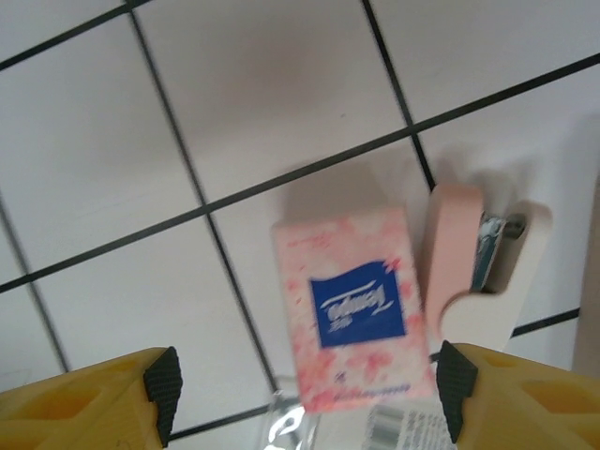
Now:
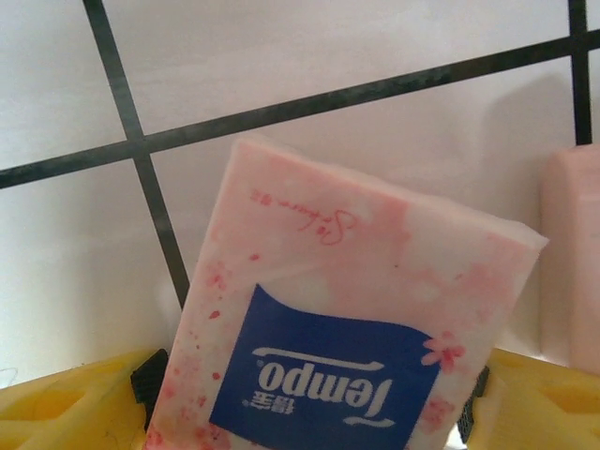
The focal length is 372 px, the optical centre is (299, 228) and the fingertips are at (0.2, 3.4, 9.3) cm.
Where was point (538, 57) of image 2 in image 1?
[393, 139]
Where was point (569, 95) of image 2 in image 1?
[414, 154]
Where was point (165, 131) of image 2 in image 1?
[219, 199]
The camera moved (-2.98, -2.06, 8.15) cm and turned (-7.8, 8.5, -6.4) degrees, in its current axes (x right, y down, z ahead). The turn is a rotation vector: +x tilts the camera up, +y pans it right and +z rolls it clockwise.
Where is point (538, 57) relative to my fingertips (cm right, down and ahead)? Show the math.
Match in image 1: (393, 139)
Lens distortion: small
Corrected for the turn = (393, 139) rotated by (7.8, -8.5, 6.4) degrees = (351, 95)
Shift in x = 351 − 538 = -187 px
Pixels from centre = 351 − 299 = 52 px
Depth = (focal length × move right − pixels from centre × move ahead) ÷ shift = (372 × (-2.98) − 52 × 8.15) ÷ (-187) = (-1108.56 − 423.8) ÷ (-187) = -1532.36 ÷ (-187) = 8.2 cm
Right of the camera = (x − centre x) × depth ÷ focal length = (538 − 299) × 8.2 ÷ 372 = 5.3 cm
Down from the camera = (y − centre y) × depth ÷ focal length = (57 − 228) × 8.2 ÷ 372 = -3.8 cm
Offset = (right, down, depth) − fingertips = (5.3, -3.8, 8.2) − (0.2, 3.4, 9.3) = (5.1, -7.2, -1.1) cm
Between the fingers? no
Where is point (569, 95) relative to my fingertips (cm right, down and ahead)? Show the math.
Match in image 1: (414, 154)
Lens distortion: small
Corrected for the turn = (414, 154) rotated by (7.8, -8.5, 6.4) degrees = (369, 114)
Shift in x = 369 − 569 = -200 px
Pixels from centre = 369 − 299 = 70 px
Depth = (focal length × move right − pixels from centre × move ahead) ÷ shift = (372 × (-2.98) − 70 × 8.15) ÷ (-200) = (-1108.56 − 570.5) ÷ (-200) = -1679.06 ÷ (-200) = 8.4 cm
Right of the camera = (x − centre x) × depth ÷ focal length = (569 − 299) × 8.4 ÷ 372 = 6.1 cm
Down from the camera = (y − centre y) × depth ÷ focal length = (95 − 228) × 8.4 ÷ 372 = -3.0 cm
Offset = (right, down, depth) − fingertips = (6.1, -3.0, 8.4) − (0.2, 3.4, 9.3) = (5.9, -6.4, -0.9) cm
Between the fingers? no
